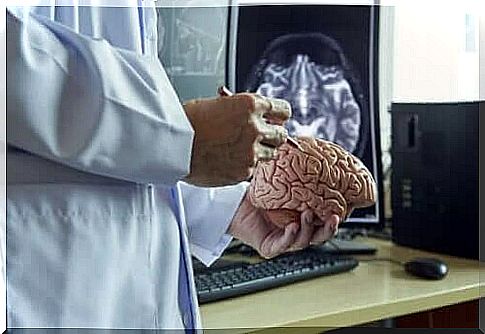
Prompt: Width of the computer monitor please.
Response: 1 foot or so.

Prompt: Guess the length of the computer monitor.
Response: I'd say 2 feet.

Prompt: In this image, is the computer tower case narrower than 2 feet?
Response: yes

